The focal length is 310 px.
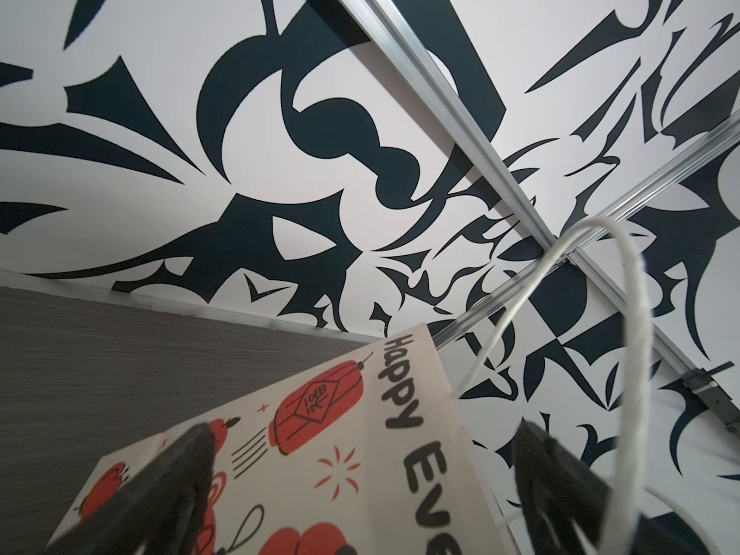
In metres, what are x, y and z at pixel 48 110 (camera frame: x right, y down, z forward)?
(-0.266, -0.129, 0.242)

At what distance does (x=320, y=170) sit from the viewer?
0.384m

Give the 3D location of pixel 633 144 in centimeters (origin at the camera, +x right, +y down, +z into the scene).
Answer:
(48.8, -23.2, 58.2)

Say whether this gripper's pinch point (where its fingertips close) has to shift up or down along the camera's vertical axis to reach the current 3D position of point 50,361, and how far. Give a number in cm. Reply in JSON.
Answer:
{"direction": "down", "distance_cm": 2.7}

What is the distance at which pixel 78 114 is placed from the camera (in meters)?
0.252

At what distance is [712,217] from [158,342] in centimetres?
100.1

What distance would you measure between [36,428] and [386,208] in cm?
44.1

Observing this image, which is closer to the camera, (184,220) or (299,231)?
(184,220)

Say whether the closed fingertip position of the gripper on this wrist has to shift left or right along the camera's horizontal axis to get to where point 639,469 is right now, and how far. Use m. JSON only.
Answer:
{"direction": "right", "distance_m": 0.059}

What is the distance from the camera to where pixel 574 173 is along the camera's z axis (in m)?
0.581

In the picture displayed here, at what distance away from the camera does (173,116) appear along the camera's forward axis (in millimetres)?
281

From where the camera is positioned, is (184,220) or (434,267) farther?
(434,267)

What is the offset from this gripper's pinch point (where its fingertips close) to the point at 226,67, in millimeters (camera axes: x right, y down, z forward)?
(-126, -225, 172)

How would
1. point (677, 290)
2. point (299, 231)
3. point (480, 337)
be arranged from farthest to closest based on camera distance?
point (480, 337) → point (677, 290) → point (299, 231)

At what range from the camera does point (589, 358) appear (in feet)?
2.341

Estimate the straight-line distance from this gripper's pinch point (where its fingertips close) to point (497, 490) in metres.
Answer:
0.871

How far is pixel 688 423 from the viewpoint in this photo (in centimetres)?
60.2

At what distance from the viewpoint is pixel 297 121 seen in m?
0.328

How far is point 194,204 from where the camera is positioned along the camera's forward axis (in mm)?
352

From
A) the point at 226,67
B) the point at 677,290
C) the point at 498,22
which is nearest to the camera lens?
the point at 226,67

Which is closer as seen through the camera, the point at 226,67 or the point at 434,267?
the point at 226,67

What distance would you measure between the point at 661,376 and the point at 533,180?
1.490ft

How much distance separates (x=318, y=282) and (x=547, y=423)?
618 mm

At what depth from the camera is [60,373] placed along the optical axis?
290mm

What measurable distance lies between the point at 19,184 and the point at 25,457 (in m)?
0.221

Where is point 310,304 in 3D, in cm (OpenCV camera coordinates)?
(-11.3, 4.5, 57.8)

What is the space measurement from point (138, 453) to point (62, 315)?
219 millimetres
